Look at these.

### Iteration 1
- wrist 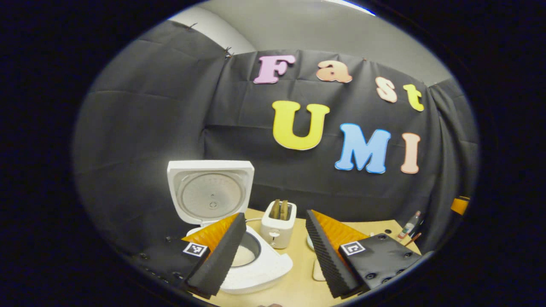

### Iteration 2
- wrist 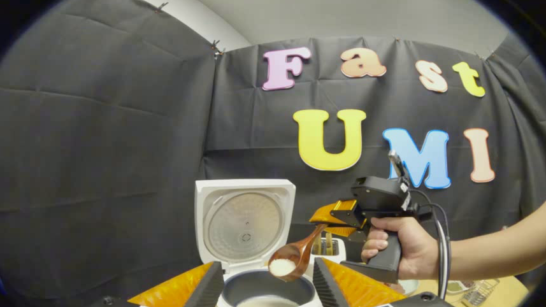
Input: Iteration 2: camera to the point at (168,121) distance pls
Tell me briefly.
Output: Roughly 958 mm from the viewpoint.
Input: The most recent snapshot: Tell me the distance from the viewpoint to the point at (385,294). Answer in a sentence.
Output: It's about 72 mm away.
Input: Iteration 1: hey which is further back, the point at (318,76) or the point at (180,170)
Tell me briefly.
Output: Probably the point at (318,76).
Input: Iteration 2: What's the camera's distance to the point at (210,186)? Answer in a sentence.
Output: That's 399 mm.
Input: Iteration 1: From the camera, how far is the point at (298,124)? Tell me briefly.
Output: 859 mm from the camera.
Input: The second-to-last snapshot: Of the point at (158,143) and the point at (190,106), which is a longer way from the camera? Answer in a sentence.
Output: That's the point at (190,106).
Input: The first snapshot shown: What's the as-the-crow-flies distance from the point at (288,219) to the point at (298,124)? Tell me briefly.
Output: 641 mm
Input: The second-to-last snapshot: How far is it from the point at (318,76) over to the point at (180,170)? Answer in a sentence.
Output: The distance is about 1044 mm.
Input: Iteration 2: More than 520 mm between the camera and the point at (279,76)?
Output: yes
